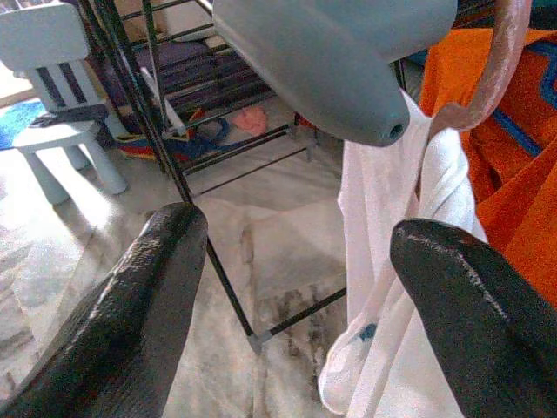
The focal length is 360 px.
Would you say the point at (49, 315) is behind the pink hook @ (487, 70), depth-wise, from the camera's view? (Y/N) Y.
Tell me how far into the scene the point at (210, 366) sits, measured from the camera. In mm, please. Approx. 800 mm.
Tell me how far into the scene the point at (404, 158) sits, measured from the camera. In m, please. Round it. Approx. 0.18 m.
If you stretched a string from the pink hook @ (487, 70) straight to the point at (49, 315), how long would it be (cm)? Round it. Approx. 111 cm.
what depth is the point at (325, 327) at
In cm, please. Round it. Approx. 83 cm.
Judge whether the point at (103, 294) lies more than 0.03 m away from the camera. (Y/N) Y.
